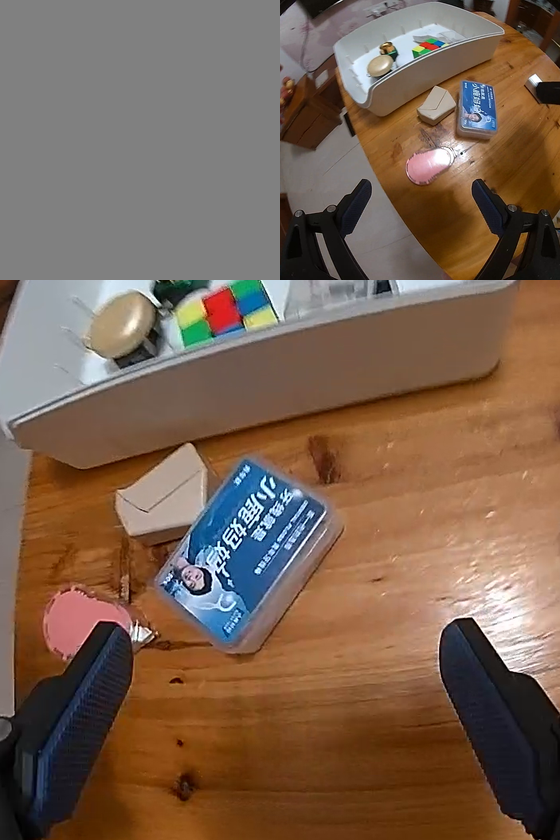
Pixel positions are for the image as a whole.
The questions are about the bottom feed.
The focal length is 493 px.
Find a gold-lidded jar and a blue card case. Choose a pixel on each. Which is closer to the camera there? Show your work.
Gold-lidded jar: pixel (120, 324), depth ~ 30.1 cm
Blue card case: pixel (247, 560), depth ~ 22.0 cm
Compare the depths: 22.0 < 30.1
Closer to the camera: blue card case
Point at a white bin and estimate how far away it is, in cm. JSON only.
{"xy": [345, 363], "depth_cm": 22.5}
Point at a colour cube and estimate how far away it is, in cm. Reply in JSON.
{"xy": [224, 307], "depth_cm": 25.3}
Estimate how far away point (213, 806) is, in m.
0.213
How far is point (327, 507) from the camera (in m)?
0.221
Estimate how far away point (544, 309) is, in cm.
25.1
